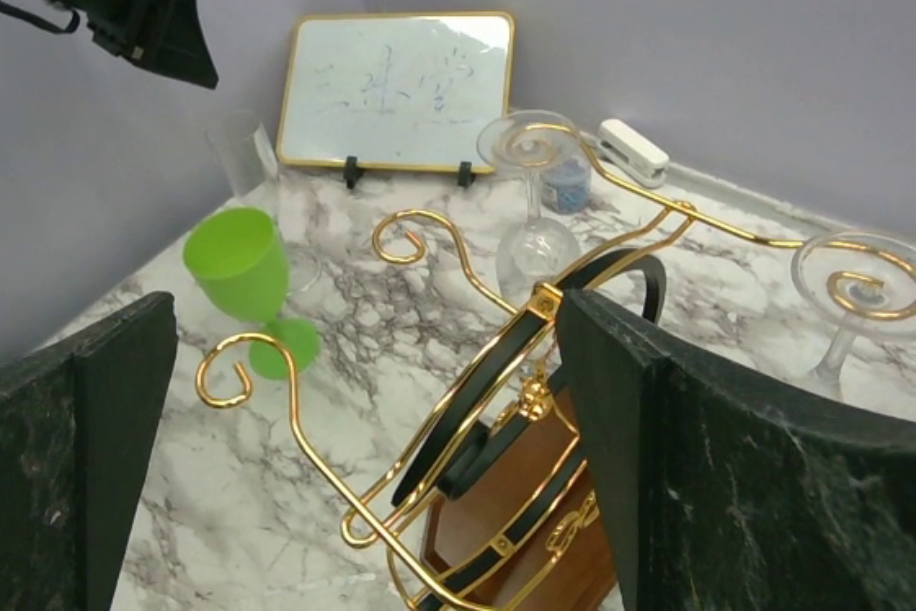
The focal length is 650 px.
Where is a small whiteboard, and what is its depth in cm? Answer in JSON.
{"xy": [399, 92], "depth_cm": 82.8}
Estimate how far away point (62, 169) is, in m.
0.717
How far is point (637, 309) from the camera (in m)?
0.632
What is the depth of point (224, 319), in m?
0.711
